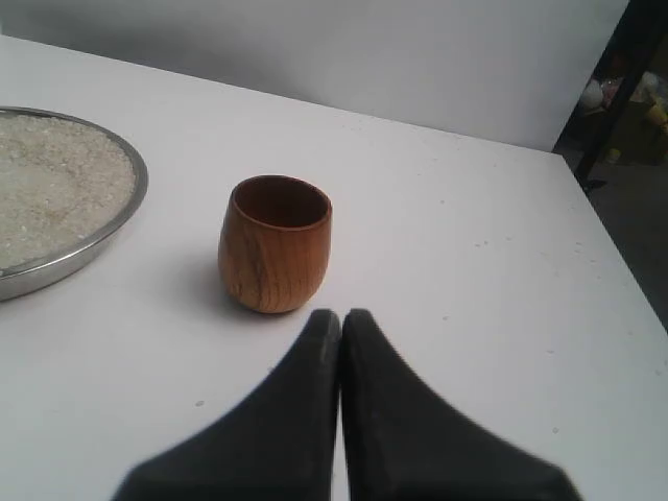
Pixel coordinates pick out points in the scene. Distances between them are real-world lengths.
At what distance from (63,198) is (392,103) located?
0.446 m

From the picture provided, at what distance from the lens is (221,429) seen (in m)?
0.067

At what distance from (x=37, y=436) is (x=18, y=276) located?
0.099 metres

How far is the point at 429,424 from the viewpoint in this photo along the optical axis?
0.228 ft

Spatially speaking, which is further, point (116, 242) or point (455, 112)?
point (455, 112)

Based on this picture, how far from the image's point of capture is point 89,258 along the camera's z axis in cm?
36.1

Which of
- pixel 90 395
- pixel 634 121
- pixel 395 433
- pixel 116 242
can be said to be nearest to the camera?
pixel 395 433

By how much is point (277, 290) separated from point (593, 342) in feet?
0.829

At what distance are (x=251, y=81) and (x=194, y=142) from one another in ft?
0.660

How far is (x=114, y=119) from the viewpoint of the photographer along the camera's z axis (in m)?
0.551

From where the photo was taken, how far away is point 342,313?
377 mm

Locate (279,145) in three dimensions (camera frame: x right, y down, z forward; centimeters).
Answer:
(-6.0, -9.5, 57.6)

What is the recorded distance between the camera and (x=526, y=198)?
1.912 feet

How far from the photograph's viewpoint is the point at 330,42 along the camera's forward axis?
664 mm

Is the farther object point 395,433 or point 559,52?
point 559,52

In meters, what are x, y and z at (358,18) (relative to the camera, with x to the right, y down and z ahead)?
(0.032, -0.264, 0.644)

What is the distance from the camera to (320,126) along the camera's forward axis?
63.8 cm

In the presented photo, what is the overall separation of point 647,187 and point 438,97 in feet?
8.830

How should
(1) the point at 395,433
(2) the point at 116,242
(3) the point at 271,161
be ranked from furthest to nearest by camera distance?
(3) the point at 271,161, (2) the point at 116,242, (1) the point at 395,433

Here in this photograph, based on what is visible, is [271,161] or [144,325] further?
[271,161]

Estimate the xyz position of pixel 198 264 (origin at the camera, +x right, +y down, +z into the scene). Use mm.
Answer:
(-102, 26, 390)

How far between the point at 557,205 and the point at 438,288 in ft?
0.802

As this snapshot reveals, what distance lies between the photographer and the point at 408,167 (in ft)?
1.936
